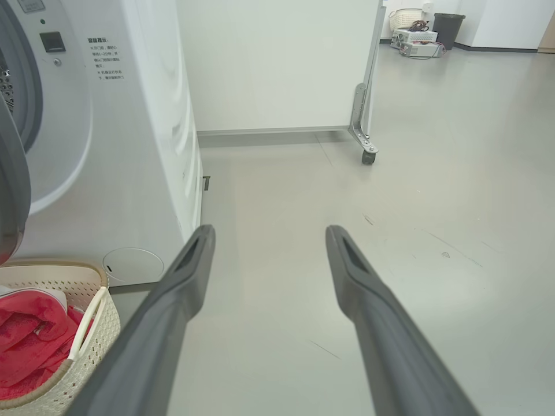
Which is nearer to the camera, would you say: the bin at <447, 31> or the white washing machine at <131, 145>? Format: JSON
Answer:
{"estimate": "white washing machine"}
Give the 3D distance separating the white washing machine at <131, 145> and the surface at <272, 371>. In cm, please. Roughly is fine. Format: JSON
Answer:
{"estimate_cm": 42}
Camera-to-wheeled partition at <366, 156> range, in cm? Roughly is fine. Format: JSON
Answer:
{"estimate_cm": 102}
Which is the more faraway one, the surface at <251, 89> or the surface at <272, 371>? Format: JSON
Answer:
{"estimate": "surface at <251, 89>"}
Give the depth of the surface at <530, 181> relative to the camera. In cm, please. Roughly is fine. Format: JSON
Answer:
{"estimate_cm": 96}
What is the depth value of the surface at <261, 301>, in cm? Roughly is fine. Format: JSON
Answer:
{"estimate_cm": 58}
